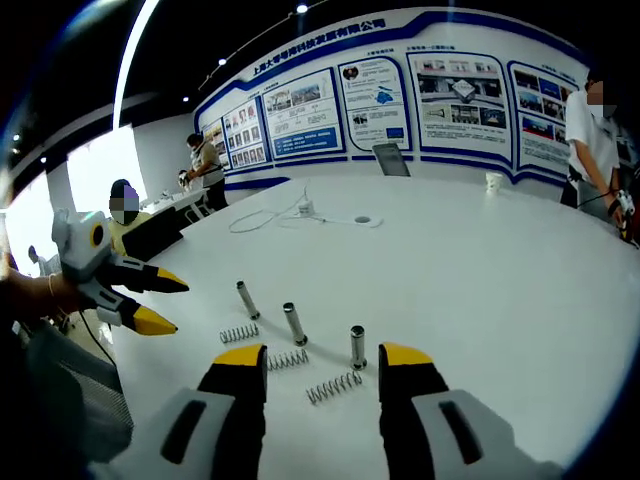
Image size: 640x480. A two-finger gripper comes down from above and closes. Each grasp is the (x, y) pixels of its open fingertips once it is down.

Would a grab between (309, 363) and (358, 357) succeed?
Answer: No

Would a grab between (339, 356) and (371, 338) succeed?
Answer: Yes

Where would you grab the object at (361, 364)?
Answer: [[339, 350], [376, 348]]

